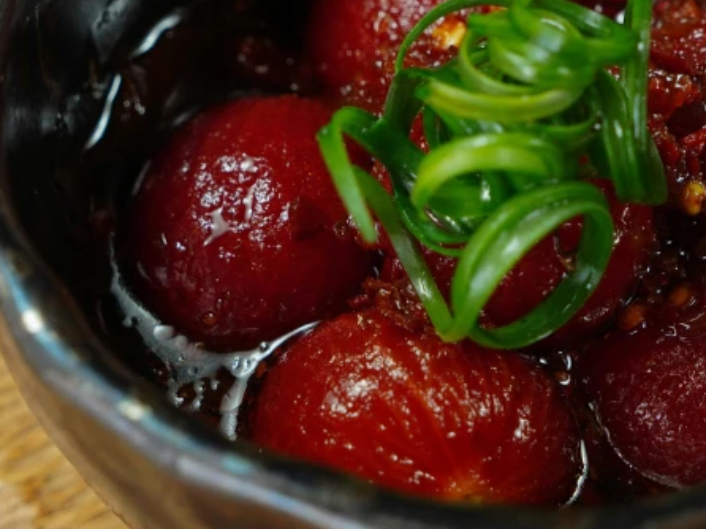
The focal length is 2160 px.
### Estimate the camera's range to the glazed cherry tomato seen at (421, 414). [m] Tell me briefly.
Around 0.186 metres.

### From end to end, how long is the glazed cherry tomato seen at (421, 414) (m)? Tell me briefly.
My estimate is 0.028 metres.

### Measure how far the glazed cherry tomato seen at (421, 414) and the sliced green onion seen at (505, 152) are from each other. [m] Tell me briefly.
0.024 metres or so.

